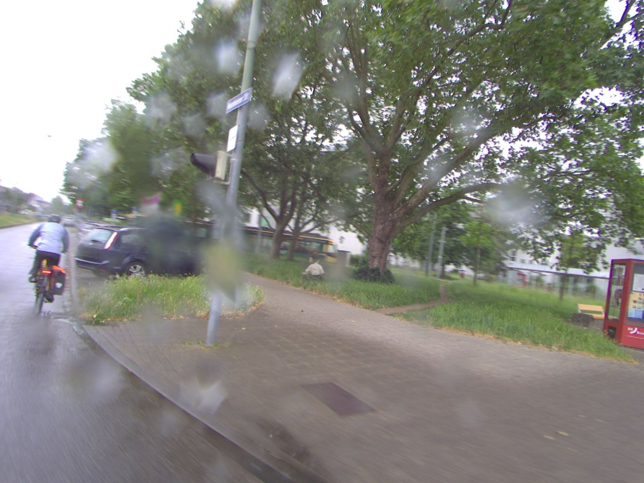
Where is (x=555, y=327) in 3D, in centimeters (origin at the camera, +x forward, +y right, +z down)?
(999, 579, 207)

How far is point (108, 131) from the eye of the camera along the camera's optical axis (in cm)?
3783

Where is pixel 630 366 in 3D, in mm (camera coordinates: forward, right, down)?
(7959, 6071, 2374)

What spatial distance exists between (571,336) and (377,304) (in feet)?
15.9

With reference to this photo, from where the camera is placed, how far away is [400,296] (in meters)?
13.1

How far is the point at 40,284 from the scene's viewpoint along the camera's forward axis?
612 cm

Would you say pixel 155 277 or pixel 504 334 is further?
pixel 155 277

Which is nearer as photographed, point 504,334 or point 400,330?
point 400,330

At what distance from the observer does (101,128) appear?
3235 centimetres

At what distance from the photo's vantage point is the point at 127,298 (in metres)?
8.04

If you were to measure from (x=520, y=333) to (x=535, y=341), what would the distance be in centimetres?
37

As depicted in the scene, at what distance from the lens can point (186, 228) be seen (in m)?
42.1

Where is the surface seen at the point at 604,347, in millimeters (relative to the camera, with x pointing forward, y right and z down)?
(8795, 6153, 2240)

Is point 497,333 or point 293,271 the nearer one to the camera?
point 497,333

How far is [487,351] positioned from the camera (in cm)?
767

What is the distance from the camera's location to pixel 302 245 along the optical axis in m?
45.5

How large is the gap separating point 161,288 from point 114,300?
151 cm

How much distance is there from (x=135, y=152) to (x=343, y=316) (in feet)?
83.6

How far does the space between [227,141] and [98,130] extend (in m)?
38.2

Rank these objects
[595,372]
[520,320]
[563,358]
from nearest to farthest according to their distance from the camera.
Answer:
1. [595,372]
2. [563,358]
3. [520,320]

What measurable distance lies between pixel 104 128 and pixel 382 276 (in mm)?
27854

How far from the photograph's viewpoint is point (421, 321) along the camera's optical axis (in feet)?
32.4

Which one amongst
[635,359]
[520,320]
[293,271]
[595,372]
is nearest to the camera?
[595,372]
